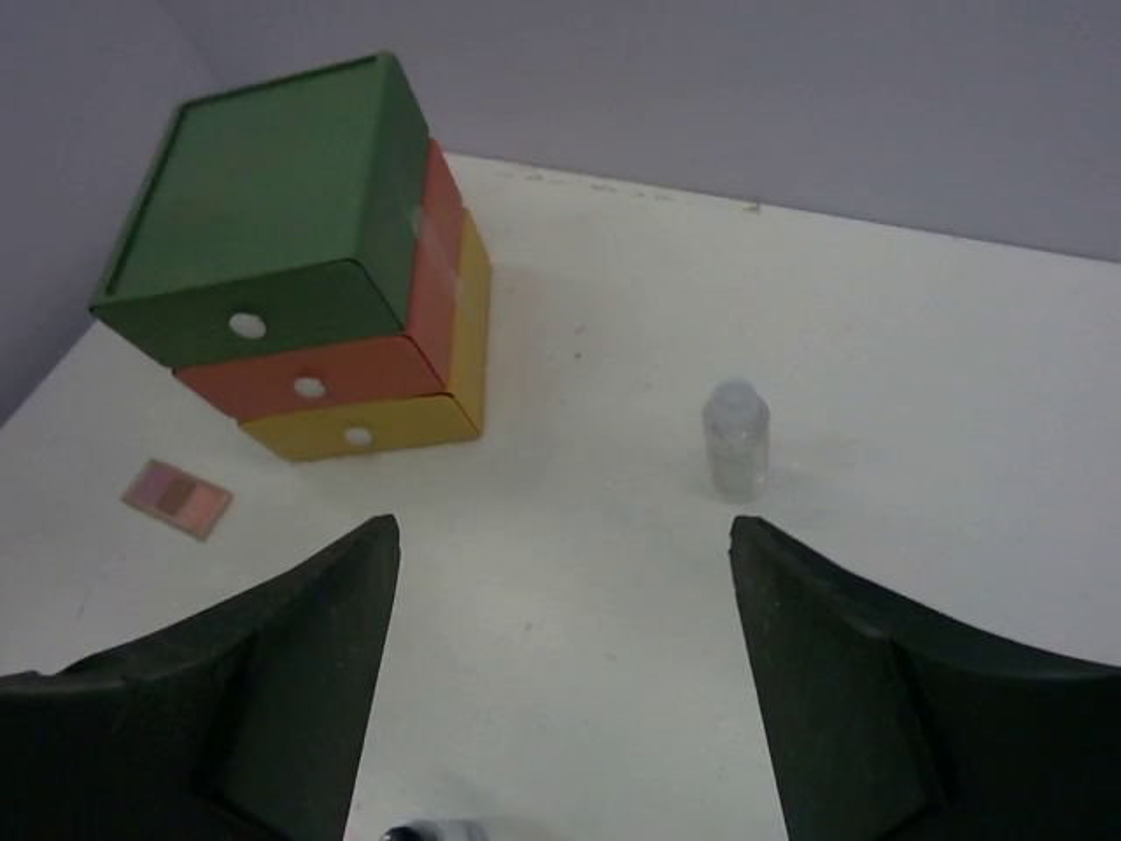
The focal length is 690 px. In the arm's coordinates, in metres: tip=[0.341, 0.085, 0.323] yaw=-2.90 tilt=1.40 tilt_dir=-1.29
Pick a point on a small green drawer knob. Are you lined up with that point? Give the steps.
Small green drawer knob: at (247, 325)
Spot straight below the gripper: (689, 737)
Gap right in the image ≈ -0.242 m
Gap up in the image ≈ 0.230 m
Image right, in the arm's axes = (cos(yaw), sin(yaw)) = (cos(-2.90), sin(-2.90)) = (-0.971, -0.239)
Image up, in the arm's axes = (-sin(yaw), cos(yaw)) = (0.239, -0.971)
Move = gap right × image right + gap up × image up = -0.242 × (-0.971, -0.239) + 0.230 × (0.239, -0.971) = (0.290, -0.165) m
New position = tip + move = (0.341, 0.085) + (0.290, -0.165) = (0.631, -0.080) m
Length of the move = √(0.290² + (-0.165)²) = 0.334 m
Lined up (within 0.02 m)? 0.334 ≥ 0.02, so no
